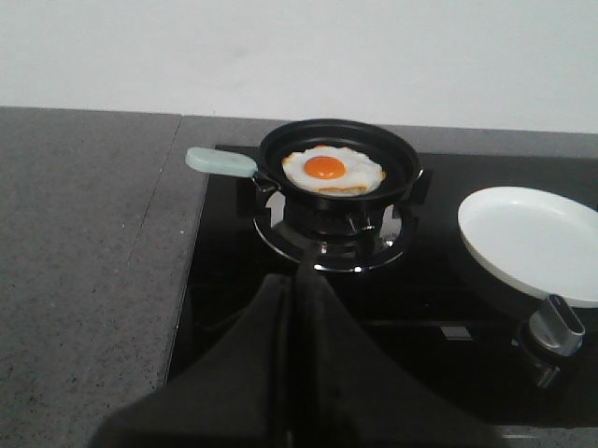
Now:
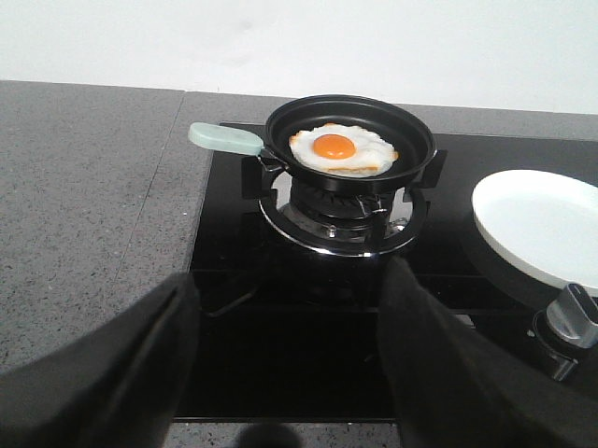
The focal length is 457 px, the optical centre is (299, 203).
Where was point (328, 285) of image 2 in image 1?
hidden
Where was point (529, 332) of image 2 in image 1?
[513, 342]
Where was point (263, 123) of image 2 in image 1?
[257, 145]
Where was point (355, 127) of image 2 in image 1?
[345, 148]
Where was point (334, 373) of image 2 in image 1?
hidden
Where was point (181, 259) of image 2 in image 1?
[179, 275]
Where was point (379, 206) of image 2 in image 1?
[368, 223]
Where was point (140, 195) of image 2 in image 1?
[139, 215]
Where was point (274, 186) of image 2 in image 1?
[268, 205]
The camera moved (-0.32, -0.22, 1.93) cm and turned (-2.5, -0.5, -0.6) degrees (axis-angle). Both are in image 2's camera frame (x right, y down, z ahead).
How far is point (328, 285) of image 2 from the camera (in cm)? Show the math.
In image 1: hidden, so can't triangulate
Depth ≈ 40.0 cm
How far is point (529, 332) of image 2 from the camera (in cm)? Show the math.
In image 1: (513, 342)
Lens distortion: small
With the camera's turn undone = (513, 342) rotated by (2.5, 0.5, 0.6) degrees = (514, 323)
Disparity in x = 514 - 529 = -15 px
Pixels from centre = 514 - 299 = 215 px
Depth = (focal length · move right - pixels from centre · move ahead) / disparity = (457 · (-0.32) - 215 · 1.93) / (-15) = (-146.24 - 414.95) / (-15) = -561.19 / (-15) = 37.4 cm
